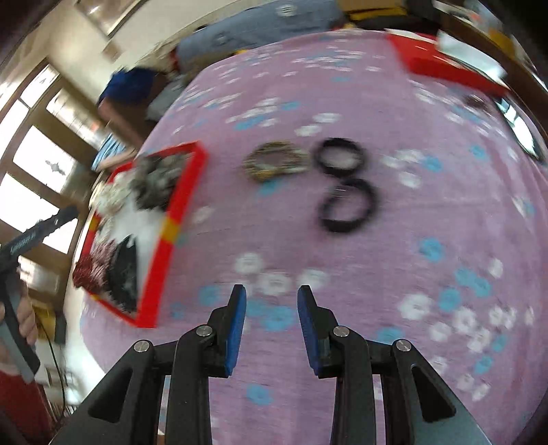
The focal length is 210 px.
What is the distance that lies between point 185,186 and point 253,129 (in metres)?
0.129

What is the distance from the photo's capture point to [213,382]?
6.52 inches

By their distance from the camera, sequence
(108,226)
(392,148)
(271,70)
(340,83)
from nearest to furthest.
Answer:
1. (392,148)
2. (340,83)
3. (108,226)
4. (271,70)

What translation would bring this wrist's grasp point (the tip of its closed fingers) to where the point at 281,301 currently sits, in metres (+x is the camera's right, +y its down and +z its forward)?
(0.008, 0.020, 0.049)

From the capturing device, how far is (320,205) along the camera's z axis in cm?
19.9

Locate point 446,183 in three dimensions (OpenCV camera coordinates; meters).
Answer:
(0.180, -0.054, 0.155)

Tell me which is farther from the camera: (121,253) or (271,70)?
(271,70)

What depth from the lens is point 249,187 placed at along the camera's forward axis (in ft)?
0.787

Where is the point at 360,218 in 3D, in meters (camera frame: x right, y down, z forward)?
(0.081, -0.016, 0.177)

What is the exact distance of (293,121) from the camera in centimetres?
26.1

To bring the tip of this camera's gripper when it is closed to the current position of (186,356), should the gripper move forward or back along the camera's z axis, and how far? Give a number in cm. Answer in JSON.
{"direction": "back", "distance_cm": 7.0}

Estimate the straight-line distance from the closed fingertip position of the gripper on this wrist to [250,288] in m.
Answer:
0.068

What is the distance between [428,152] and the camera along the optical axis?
0.173 meters

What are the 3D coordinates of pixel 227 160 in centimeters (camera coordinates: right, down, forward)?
(-5.9, -10.5, 27.4)

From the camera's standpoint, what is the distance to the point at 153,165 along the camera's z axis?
0.260m

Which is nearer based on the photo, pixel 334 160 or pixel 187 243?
pixel 334 160

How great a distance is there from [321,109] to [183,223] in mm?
246

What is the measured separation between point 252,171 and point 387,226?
0.159 m

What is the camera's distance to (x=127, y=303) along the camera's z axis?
0.702 feet

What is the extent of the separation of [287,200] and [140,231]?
227mm

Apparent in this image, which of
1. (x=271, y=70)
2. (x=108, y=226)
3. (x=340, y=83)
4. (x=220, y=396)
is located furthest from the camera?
(x=271, y=70)

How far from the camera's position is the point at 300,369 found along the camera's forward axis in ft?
0.489

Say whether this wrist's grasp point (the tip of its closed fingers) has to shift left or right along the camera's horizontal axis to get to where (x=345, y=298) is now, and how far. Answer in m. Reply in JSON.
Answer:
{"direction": "right", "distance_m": 0.060}

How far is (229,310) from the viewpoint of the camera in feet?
0.291

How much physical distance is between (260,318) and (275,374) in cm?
5.4

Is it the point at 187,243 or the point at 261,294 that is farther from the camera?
the point at 187,243

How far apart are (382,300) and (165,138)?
48.3cm
